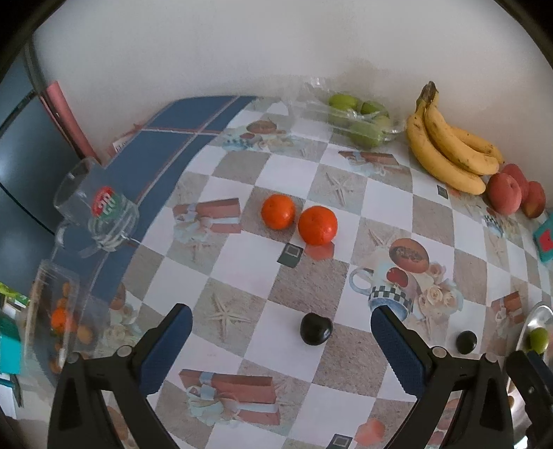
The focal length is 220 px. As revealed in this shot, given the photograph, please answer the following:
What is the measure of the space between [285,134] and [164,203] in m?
0.209

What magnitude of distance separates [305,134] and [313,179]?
0.105 m

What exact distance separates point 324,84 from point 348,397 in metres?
0.465

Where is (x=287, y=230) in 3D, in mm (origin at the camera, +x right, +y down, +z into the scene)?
(12, 7, 232)

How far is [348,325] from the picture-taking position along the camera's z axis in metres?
0.175

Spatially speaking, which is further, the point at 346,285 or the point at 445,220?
the point at 445,220

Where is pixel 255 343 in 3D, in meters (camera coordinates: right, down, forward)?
(-0.019, 0.108, 0.174)

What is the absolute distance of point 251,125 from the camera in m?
0.347

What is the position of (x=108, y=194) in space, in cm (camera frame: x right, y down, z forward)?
(-20.1, -4.1, 20.0)

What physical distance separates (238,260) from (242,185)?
0.099 meters

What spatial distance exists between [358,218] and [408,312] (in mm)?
118

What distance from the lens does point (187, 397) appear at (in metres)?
0.144

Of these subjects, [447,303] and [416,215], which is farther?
[416,215]

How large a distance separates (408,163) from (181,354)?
15.23 inches

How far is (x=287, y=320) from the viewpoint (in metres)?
0.183

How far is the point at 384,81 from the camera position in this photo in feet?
0.959

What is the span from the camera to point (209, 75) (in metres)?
0.401

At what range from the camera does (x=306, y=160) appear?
282mm

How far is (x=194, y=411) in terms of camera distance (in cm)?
13.6

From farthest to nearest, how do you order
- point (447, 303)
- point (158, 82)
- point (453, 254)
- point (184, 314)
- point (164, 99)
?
point (164, 99), point (158, 82), point (453, 254), point (447, 303), point (184, 314)

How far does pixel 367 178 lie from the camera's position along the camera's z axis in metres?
0.261

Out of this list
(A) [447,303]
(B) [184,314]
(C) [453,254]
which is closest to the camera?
(B) [184,314]
